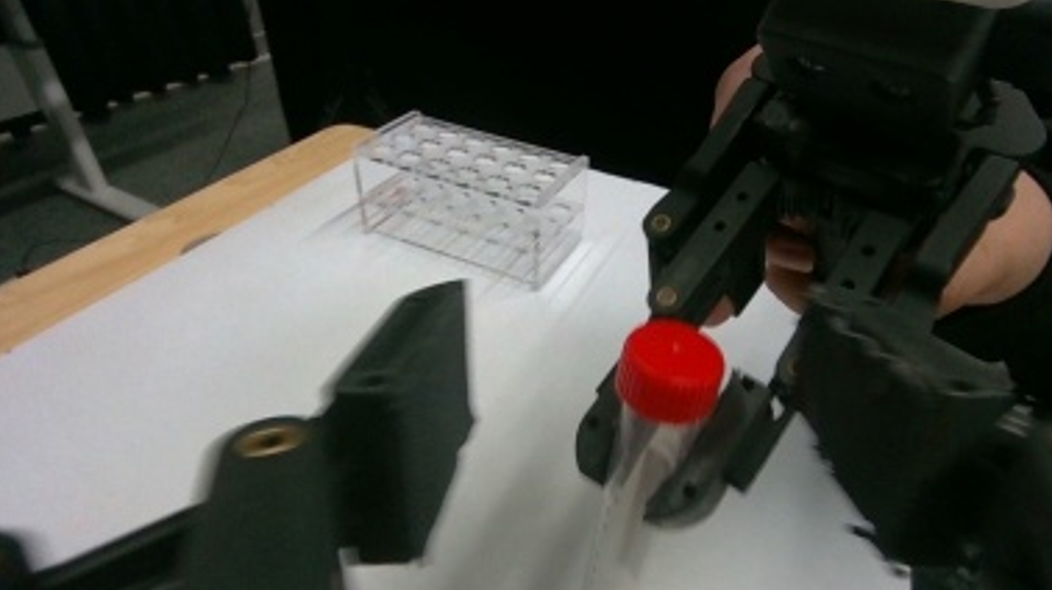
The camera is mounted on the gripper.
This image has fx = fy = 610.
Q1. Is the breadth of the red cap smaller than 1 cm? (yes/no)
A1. No

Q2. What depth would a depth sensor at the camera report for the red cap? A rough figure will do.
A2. 12 cm

